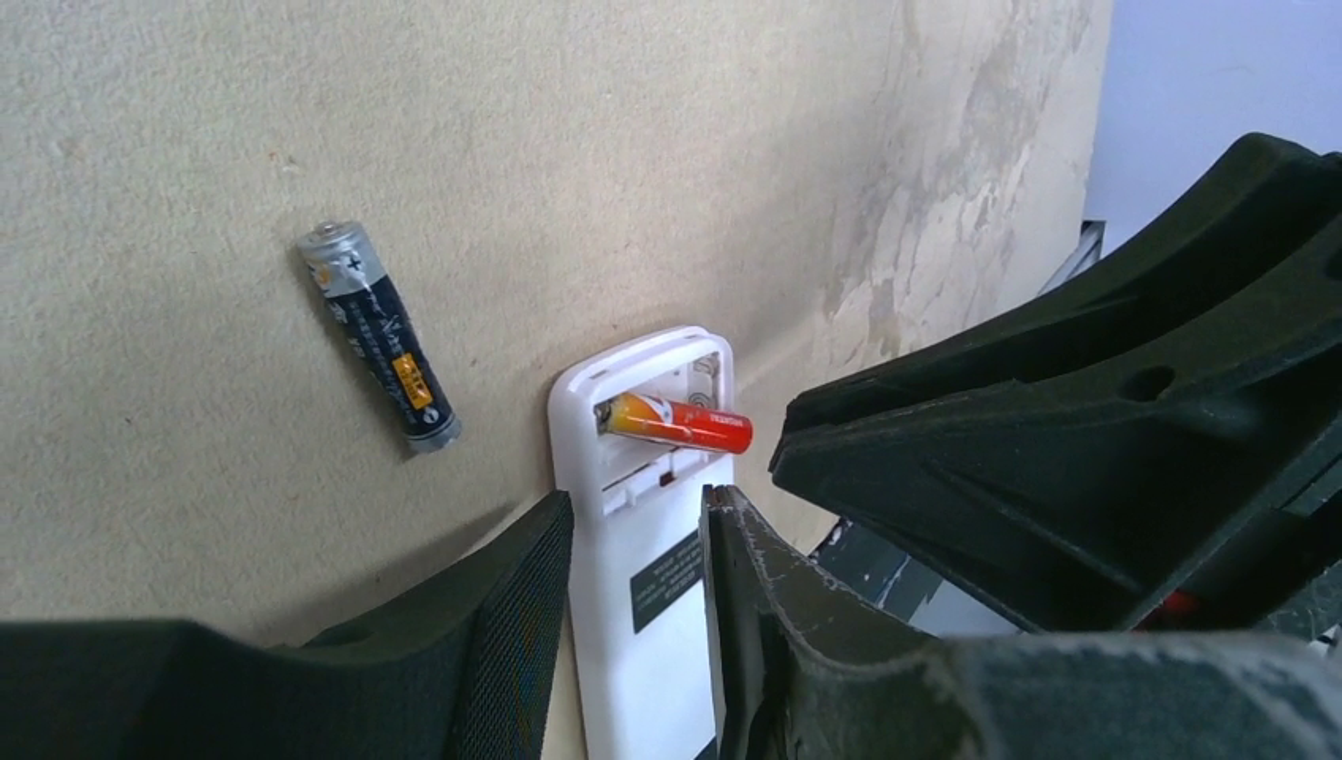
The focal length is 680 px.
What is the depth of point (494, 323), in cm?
13.9
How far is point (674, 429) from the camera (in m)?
0.16
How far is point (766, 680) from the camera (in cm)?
6.9
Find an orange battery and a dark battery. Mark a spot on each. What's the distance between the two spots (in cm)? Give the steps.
Orange battery: pixel (635, 415), depth: about 15.5 cm
Dark battery: pixel (337, 252), depth: about 10.3 cm
Difference across the image: about 5.0 cm
Depth difference = 15.5 - 10.3 = 5.2 cm
Distance = sqrt(difference across the image^2 + depth difference^2) = sqrt(5.0^2 + 5.2^2) = 7.2 cm
